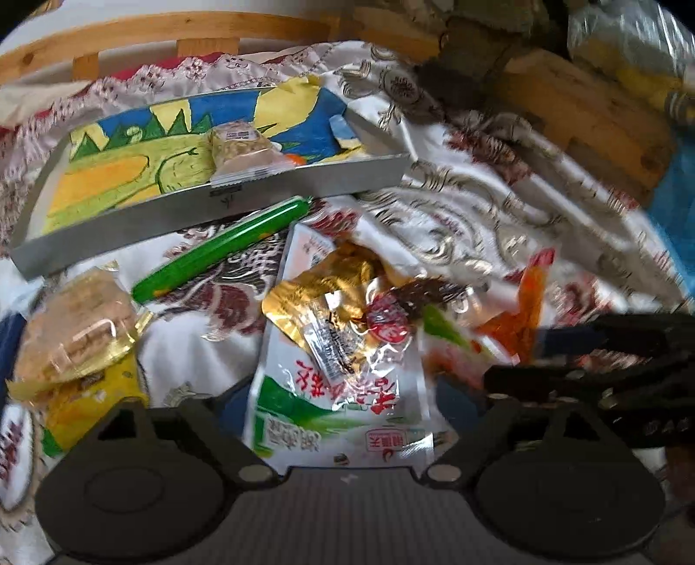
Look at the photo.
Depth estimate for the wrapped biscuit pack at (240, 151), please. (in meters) I'd estimate 0.210 m.
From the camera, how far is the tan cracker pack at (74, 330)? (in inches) It's about 4.3 in away.
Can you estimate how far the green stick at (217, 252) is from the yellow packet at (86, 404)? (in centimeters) I'd say 12.7 cm.
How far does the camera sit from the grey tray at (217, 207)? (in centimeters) Approximately 21.3 cm.
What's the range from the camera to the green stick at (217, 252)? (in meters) Around 0.194 m.
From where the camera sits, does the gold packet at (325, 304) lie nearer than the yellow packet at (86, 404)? no
